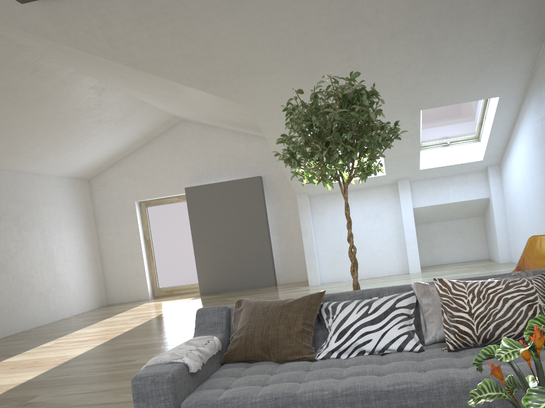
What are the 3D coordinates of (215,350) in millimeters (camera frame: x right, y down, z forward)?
(-300, 773, 2650)

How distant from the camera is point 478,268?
27.3 feet

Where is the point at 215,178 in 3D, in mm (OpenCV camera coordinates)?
(-1184, -523, 10845)

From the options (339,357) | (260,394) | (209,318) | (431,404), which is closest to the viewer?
(431,404)

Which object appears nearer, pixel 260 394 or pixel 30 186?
pixel 260 394

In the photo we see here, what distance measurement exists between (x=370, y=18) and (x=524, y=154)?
3.29m

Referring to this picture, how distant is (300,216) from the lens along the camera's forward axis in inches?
369

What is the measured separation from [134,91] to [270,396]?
7.06m

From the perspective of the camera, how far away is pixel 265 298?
8445mm

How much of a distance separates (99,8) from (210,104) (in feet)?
8.18

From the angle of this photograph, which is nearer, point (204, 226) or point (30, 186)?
point (30, 186)

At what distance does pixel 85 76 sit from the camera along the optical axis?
7.70 m

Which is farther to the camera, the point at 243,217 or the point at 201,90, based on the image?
the point at 243,217

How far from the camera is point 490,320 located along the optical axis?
2.23 meters

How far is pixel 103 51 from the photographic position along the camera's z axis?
19.2ft

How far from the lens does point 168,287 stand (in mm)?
11259

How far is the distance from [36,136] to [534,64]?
743 cm

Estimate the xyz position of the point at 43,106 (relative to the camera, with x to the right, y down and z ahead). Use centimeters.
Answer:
(-335, -141, 787)

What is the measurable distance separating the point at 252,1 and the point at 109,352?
404 centimetres

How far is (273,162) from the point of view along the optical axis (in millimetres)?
10560

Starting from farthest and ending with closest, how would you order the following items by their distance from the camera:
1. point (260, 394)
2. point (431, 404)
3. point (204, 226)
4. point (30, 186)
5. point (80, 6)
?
point (204, 226) > point (30, 186) > point (80, 6) > point (260, 394) > point (431, 404)

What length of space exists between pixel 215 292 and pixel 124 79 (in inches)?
190

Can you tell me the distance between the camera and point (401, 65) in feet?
20.3
